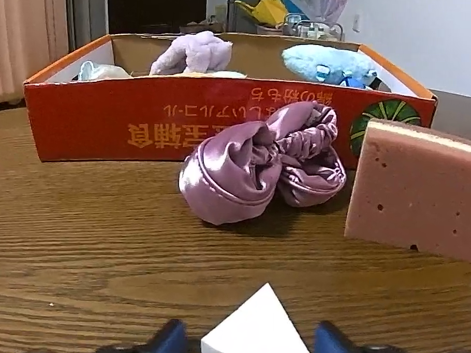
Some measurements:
- Turn the photo upside down with a half-turn. Is the white wedge sponge then to the right or left of the pink sponge block at (430, 194)?
Options: left | right
- right
- Would a sleeve tailored to the white wedge sponge be too loose on the pink sponge block at (430, 194)?
Options: yes | no
- no
- Going straight to the purple satin bonnet from the pink sponge block at (430, 194), does the wrist move toward the image's left or right side?
Options: left | right
- left
- Advising a photographer using on-camera flash on two matching objects: which risks being underexposed, the white wedge sponge or the purple satin bonnet?
Options: the purple satin bonnet | the white wedge sponge
- the purple satin bonnet
- Which of the pink sponge block at (430, 194) or the white wedge sponge would leave more free room in a box after being packed?
Options: the white wedge sponge | the pink sponge block
- the white wedge sponge
- Which of the white wedge sponge or the purple satin bonnet could a straight wire from the camera reach using the shorter length?
Options: the purple satin bonnet | the white wedge sponge
- the white wedge sponge
